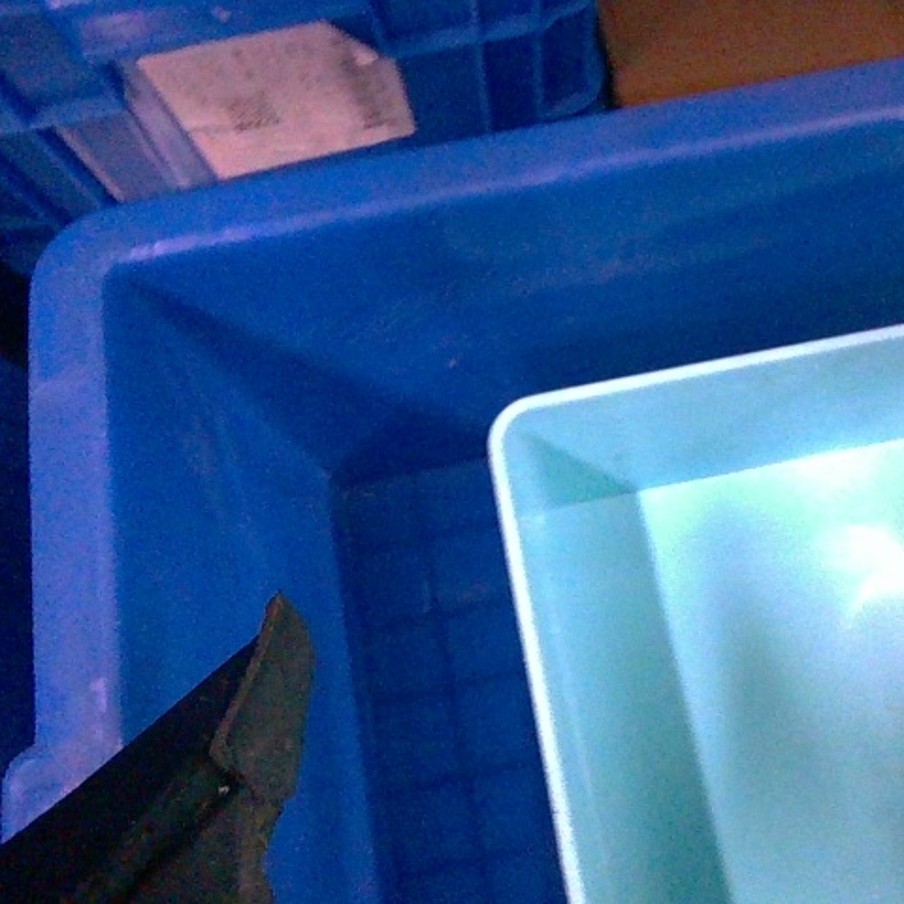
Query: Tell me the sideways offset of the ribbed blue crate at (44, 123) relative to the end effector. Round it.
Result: I'd say 22 cm left.
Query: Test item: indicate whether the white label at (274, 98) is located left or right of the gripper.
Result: Going by the photo, left.
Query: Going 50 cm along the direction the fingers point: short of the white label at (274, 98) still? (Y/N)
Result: N.
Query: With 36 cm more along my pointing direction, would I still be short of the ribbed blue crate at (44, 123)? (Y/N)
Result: N.
